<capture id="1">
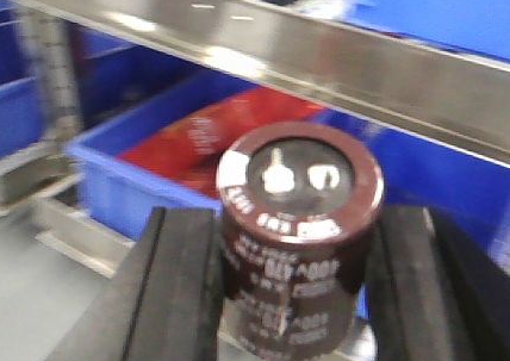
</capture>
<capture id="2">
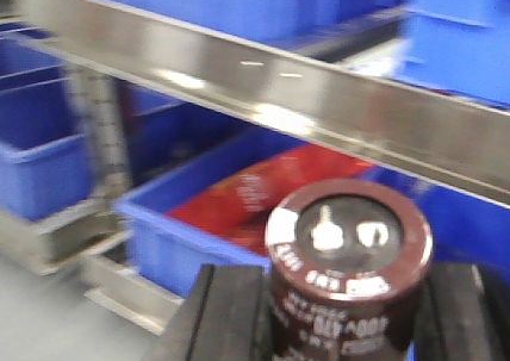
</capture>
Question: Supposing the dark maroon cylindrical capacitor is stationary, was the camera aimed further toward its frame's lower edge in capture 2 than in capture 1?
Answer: no

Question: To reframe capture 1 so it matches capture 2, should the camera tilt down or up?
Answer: up

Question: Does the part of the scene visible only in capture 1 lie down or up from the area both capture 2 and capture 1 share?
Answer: down

